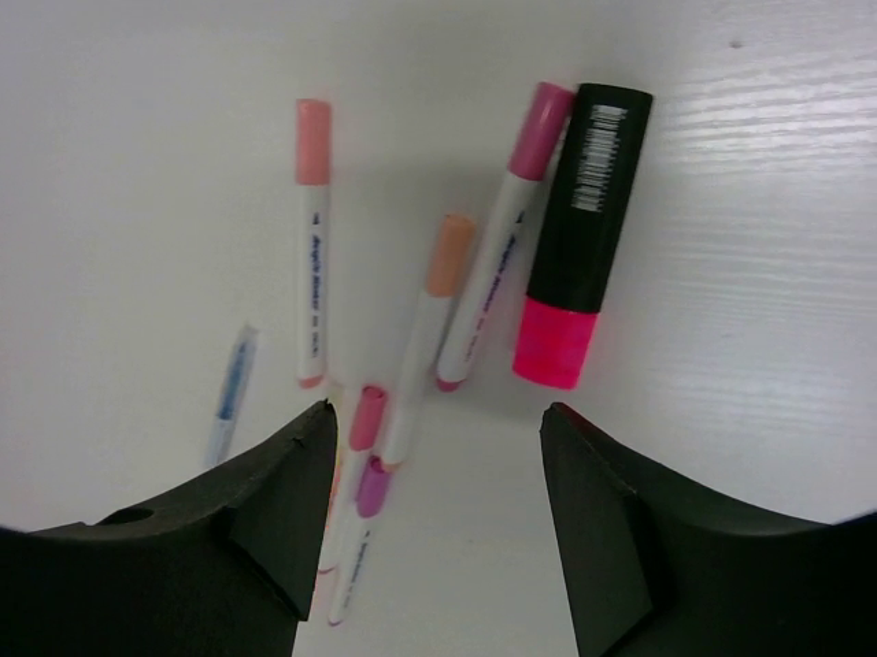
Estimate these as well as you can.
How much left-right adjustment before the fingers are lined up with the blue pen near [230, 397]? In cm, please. left by 10.6 centimeters
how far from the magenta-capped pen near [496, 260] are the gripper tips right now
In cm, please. 7.4 centimeters
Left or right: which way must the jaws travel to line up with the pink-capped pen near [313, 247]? left
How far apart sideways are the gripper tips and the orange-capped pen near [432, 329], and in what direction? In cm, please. left by 0.3 centimeters
